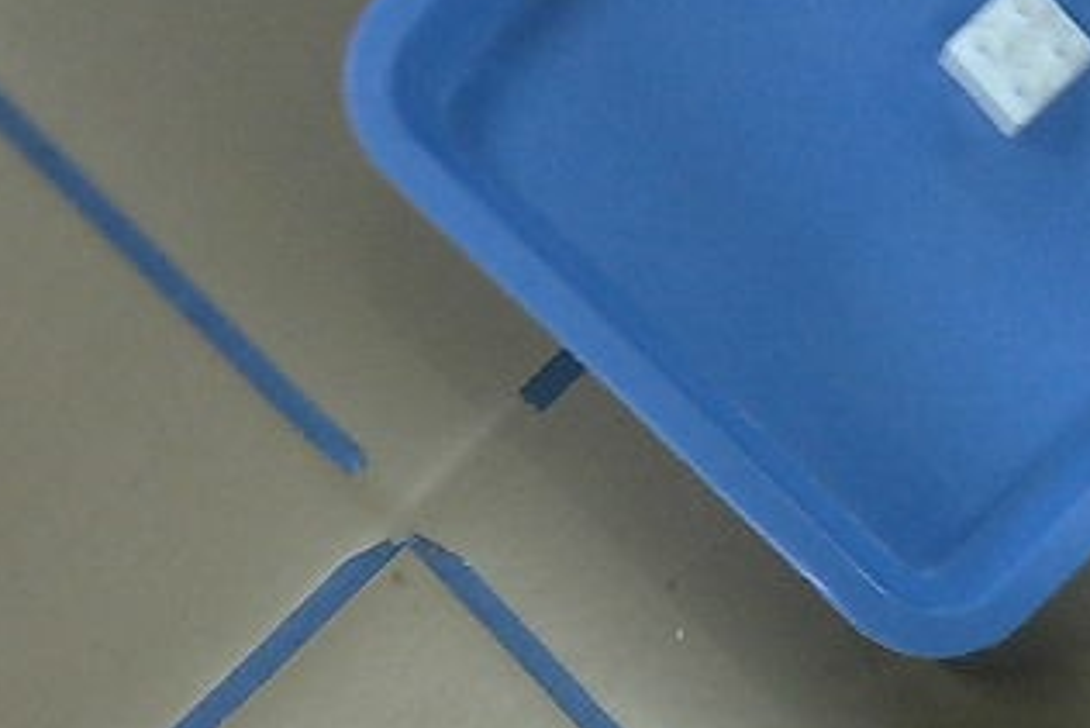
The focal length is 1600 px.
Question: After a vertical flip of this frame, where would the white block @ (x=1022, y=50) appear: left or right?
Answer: Right.

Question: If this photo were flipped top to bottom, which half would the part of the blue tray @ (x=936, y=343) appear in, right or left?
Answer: Right.

